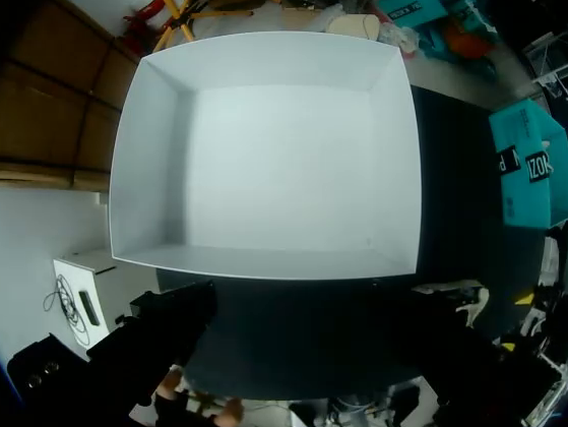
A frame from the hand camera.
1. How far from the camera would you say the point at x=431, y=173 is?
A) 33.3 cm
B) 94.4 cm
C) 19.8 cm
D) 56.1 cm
A
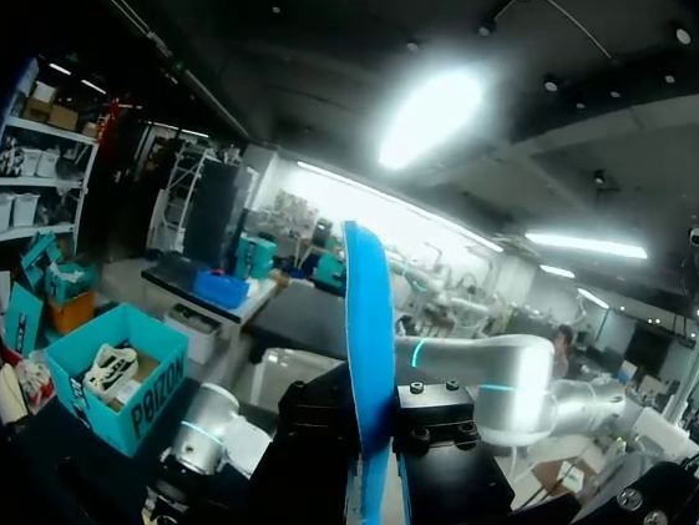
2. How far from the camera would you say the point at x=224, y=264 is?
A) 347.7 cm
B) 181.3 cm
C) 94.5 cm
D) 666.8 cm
B
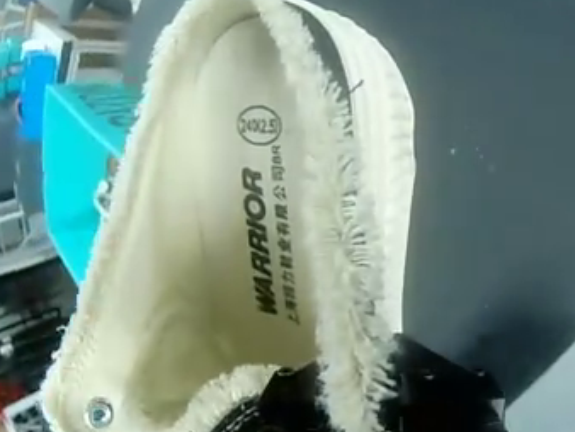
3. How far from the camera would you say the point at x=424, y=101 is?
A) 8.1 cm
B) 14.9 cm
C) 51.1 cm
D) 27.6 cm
D
